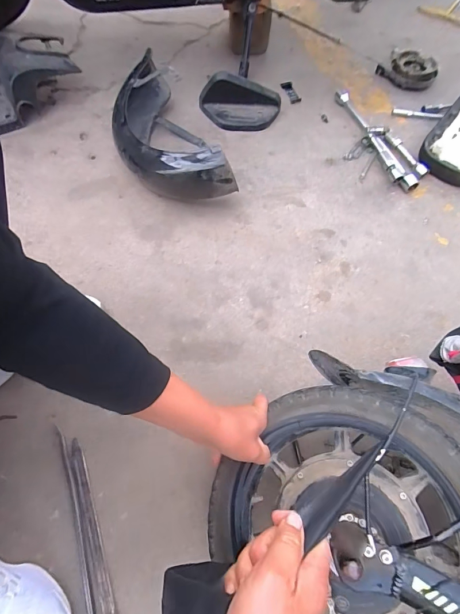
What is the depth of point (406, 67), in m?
0.866
